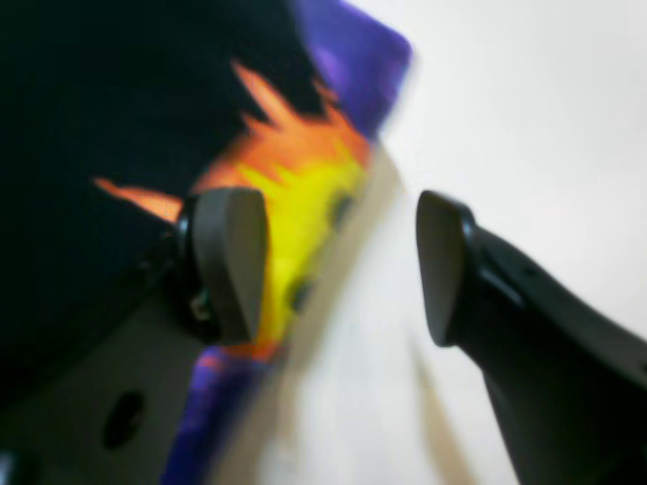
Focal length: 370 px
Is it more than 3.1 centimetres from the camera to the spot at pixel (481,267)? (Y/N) Y
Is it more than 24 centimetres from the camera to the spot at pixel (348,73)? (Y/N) N
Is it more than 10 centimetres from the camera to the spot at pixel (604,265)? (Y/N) Y
